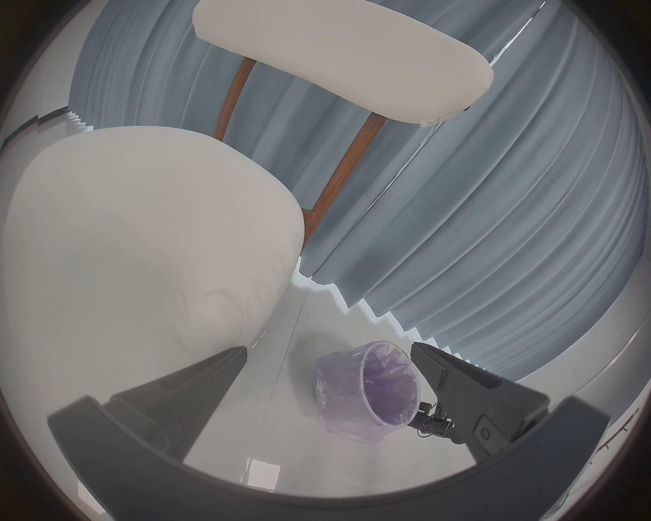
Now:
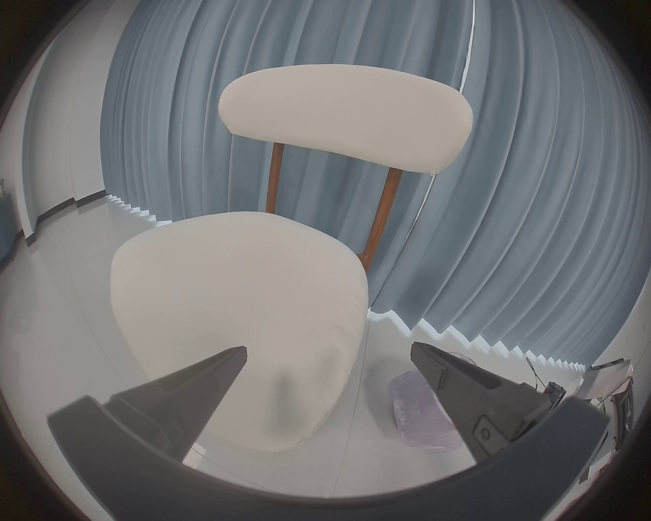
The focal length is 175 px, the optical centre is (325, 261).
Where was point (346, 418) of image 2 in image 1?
[266, 391]
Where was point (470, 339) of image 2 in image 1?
[405, 329]
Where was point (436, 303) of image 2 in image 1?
[380, 286]
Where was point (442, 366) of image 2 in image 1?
on the gripper
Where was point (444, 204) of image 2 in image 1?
[416, 187]
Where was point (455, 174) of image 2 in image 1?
[437, 161]
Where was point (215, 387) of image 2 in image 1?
on the gripper
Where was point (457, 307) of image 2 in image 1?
[399, 295]
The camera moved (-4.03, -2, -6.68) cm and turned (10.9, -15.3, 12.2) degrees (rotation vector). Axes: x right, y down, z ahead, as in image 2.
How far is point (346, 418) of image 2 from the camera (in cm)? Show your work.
Match in image 1: (266, 391)
Lens distortion: too large to triangulate
Estimated depth ≈ 41.7 cm
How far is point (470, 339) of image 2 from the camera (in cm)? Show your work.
Match in image 1: (405, 329)
Lens distortion: too large to triangulate
Estimated depth ≈ 70.0 cm
